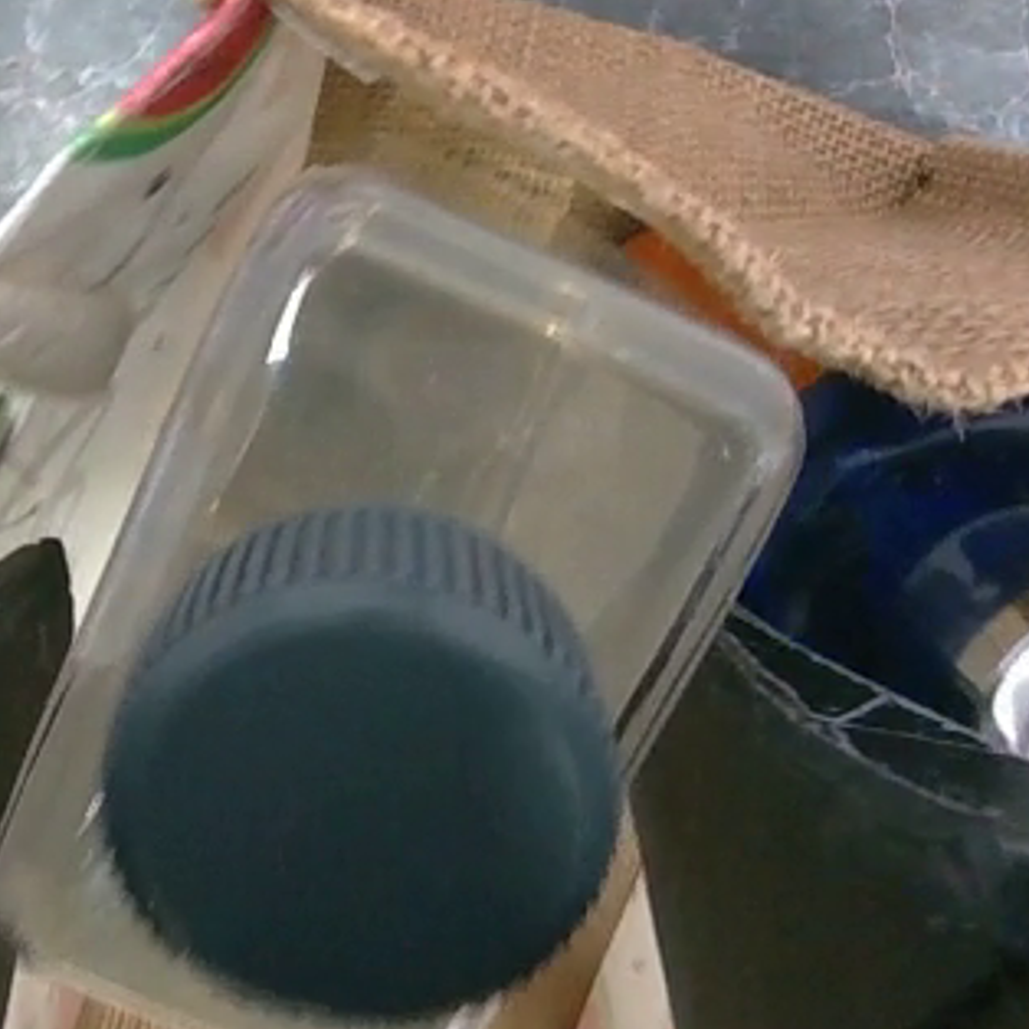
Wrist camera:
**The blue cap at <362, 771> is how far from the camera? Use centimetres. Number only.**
8.2

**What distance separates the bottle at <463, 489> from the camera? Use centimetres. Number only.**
9.5

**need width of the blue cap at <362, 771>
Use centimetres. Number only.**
3.3

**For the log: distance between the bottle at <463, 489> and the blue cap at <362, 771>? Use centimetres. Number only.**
2.3

